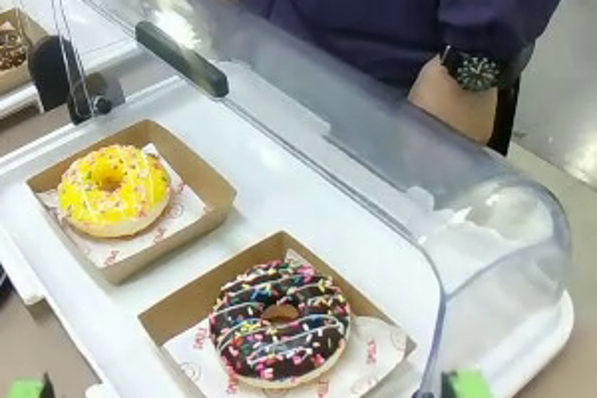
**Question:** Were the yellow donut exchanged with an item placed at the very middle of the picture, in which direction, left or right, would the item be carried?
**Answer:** left

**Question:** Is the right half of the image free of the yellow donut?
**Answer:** yes

